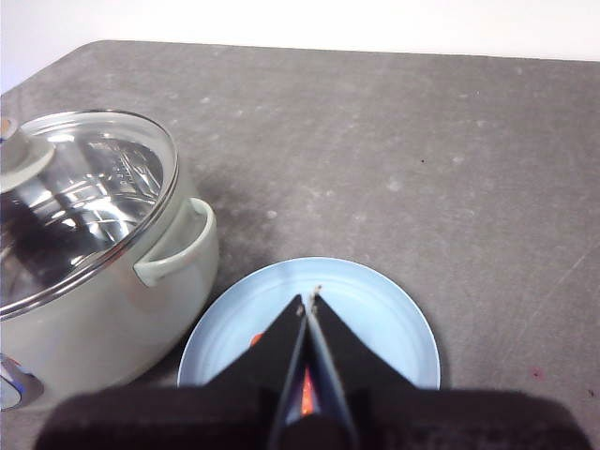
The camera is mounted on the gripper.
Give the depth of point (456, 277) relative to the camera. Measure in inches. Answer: 15.4 inches
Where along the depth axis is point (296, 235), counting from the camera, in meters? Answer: 0.455 meters
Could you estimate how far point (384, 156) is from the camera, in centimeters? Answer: 53.3 centimeters
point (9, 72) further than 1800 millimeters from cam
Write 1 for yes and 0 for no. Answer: 0
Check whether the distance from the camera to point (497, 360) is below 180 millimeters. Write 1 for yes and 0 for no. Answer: 0
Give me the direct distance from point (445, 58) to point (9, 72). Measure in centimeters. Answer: 112.8 centimeters
